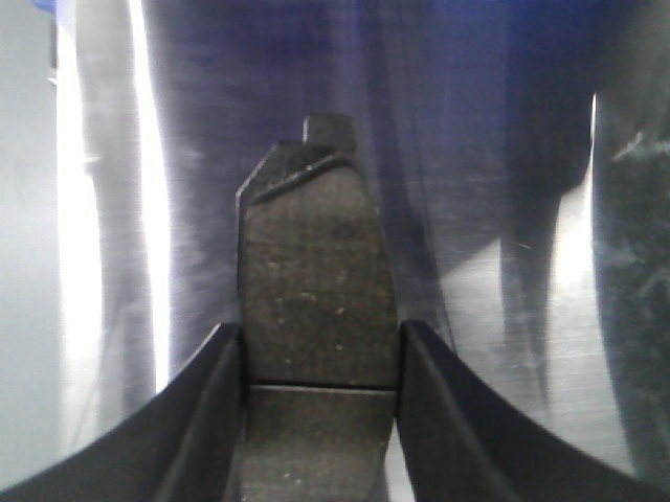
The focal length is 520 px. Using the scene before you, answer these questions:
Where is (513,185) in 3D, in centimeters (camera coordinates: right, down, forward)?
(10.5, -2.4, 28.6)

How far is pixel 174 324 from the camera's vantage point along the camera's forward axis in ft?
0.83

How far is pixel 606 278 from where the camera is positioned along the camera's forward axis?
27.7 cm

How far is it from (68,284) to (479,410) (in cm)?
23.0

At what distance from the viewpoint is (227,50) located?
0.960 ft

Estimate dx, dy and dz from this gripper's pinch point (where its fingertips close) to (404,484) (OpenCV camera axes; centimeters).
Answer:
(3.9, 9.2, 12.8)

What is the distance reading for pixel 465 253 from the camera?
27.4cm

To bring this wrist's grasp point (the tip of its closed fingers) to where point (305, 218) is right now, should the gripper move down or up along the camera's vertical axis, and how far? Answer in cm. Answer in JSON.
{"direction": "up", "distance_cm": 3.2}

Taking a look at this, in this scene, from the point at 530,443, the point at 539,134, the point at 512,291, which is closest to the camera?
the point at 530,443

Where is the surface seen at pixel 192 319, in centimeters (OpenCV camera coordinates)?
(-6.4, 4.5, 25.6)

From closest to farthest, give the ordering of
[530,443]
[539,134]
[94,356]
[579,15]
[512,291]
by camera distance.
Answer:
1. [530,443]
2. [94,356]
3. [512,291]
4. [539,134]
5. [579,15]

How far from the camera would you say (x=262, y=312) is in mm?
111

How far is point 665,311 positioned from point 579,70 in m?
0.14

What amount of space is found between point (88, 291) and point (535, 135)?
0.828ft

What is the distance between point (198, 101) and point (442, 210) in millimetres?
145

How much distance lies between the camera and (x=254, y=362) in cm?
11.1

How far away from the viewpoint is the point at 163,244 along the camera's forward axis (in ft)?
0.86

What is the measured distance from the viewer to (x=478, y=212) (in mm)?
280

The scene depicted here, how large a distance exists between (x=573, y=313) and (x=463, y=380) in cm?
20.9

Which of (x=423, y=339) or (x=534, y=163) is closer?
(x=423, y=339)

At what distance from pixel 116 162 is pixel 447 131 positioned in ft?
0.59

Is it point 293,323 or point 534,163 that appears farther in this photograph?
point 534,163

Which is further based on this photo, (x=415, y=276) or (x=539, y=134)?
(x=539, y=134)

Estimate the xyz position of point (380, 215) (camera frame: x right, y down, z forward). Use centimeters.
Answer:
(3.1, -0.7, 27.7)

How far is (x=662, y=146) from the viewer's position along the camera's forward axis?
30.3 centimetres

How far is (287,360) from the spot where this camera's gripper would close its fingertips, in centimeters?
1.2

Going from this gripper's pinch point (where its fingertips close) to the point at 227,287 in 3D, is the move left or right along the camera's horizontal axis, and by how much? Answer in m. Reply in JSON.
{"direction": "left", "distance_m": 0.048}
